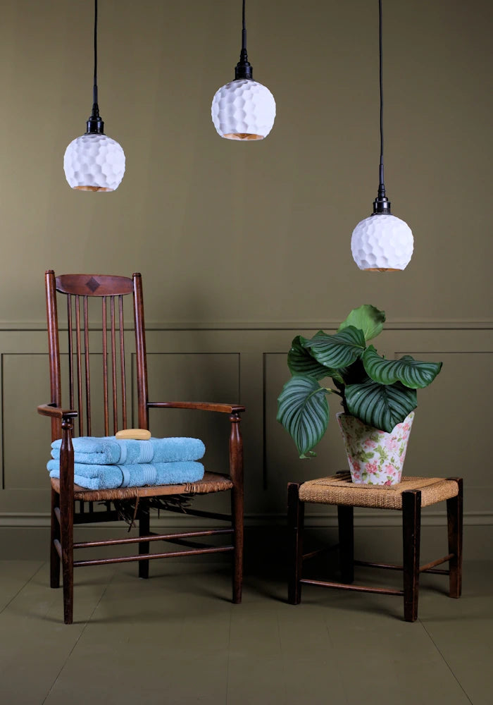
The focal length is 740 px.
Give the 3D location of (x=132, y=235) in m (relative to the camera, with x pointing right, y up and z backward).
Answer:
(-0.44, 0.46, -2.89)

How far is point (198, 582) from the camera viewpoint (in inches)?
102

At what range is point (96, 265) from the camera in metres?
2.89

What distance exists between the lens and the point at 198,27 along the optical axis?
2.88 m

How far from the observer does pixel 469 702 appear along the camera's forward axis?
65.1 inches

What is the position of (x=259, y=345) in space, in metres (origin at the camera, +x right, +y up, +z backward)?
(0.05, 0.03, -2.88)

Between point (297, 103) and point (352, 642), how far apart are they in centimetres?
197

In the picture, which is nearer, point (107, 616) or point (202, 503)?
point (107, 616)

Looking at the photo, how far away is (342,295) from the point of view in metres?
2.88

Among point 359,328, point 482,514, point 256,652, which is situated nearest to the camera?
point 256,652

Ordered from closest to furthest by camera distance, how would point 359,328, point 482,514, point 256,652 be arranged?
point 256,652 → point 359,328 → point 482,514

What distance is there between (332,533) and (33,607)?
1158 mm

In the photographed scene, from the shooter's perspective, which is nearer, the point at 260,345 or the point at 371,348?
the point at 371,348

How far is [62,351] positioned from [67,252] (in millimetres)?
389

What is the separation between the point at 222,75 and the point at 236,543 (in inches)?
69.8

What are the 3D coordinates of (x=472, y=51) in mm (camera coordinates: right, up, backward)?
(883, 1174, -2883)

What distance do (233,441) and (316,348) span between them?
0.41 meters

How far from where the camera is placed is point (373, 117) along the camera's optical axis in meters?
2.89

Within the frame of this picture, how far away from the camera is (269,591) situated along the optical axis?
8.18ft

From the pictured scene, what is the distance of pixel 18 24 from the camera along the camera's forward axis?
2889mm

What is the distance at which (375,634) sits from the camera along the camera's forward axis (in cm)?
207

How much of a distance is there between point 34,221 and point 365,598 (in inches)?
73.0
